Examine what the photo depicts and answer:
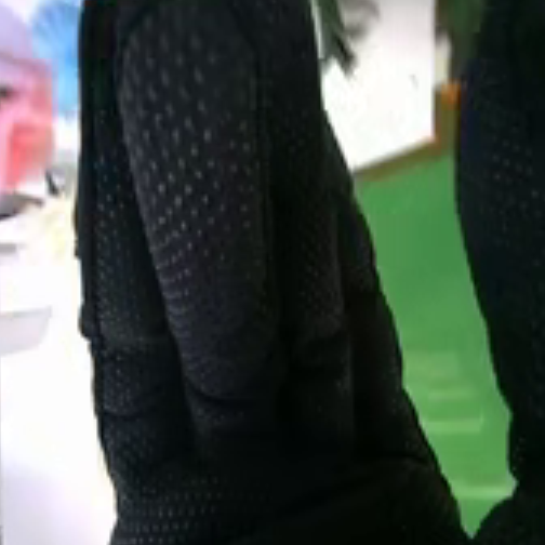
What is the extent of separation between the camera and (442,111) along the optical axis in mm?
252

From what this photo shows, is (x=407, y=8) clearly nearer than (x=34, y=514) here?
Yes

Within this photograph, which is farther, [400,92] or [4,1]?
[400,92]

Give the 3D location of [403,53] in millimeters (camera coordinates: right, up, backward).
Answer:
(68, 64, -188)

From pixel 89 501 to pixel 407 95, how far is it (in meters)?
3.190

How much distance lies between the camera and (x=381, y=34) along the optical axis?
0.173m

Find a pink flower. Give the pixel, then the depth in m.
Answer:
(11, 131), 0.149 m

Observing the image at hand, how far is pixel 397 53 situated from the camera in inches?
7.37

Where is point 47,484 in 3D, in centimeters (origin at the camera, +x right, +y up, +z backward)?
(-181.4, -96.1, -295.7)

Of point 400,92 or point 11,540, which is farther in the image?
point 11,540

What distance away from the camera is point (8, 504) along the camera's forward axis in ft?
10.086

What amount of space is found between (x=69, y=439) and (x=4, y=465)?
70.3cm

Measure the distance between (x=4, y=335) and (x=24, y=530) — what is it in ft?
3.815

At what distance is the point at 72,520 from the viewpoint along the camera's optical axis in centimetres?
287.4

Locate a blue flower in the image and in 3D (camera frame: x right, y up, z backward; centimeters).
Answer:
[60,40], at (-7.8, 4.8, -13.4)

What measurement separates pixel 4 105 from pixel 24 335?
110.36 inches

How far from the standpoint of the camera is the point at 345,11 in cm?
15.7

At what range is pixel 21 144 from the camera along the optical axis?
0.152 meters

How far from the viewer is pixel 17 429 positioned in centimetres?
306.8
